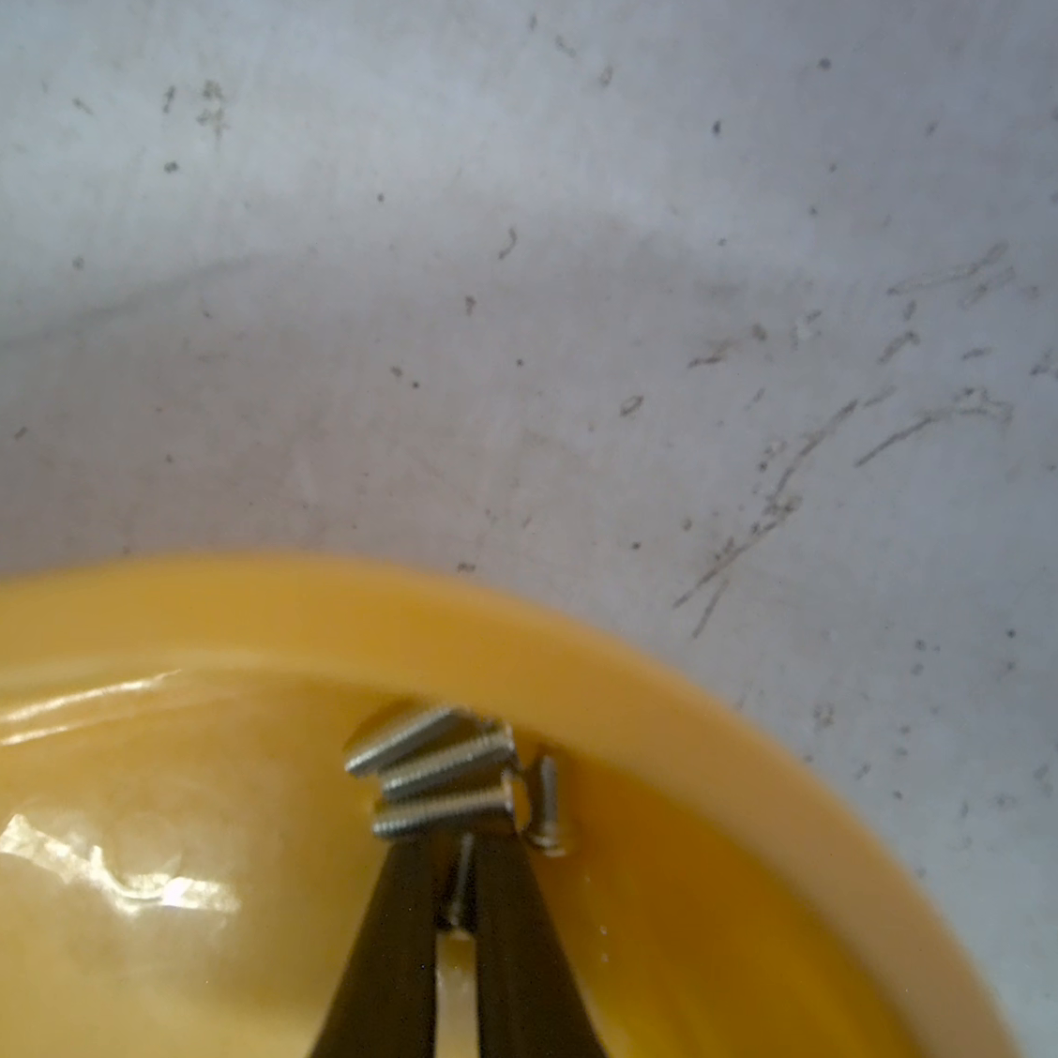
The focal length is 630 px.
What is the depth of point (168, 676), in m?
0.10
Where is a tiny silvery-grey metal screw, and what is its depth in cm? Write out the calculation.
Pixel: (426, 771)
Endpoints: (380, 786), (514, 742)
Size in the image = √((514 − 380)² + (786 − 742)²) = 141 px
Real size ≈ 2.2 cm
Distance = focal length × real size ÷ size in the image = 630 × 2.2 ÷ 141 = 9.8 cm
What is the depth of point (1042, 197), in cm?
10.1
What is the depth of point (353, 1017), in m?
0.06
